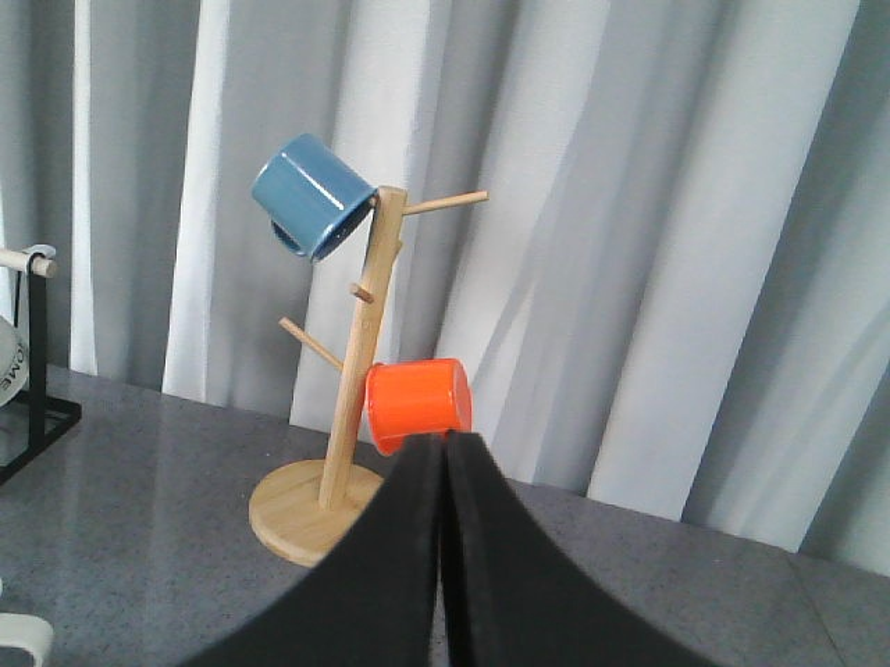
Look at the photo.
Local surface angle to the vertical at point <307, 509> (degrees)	89
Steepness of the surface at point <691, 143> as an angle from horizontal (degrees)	87
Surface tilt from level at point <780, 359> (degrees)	88
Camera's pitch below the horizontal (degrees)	23
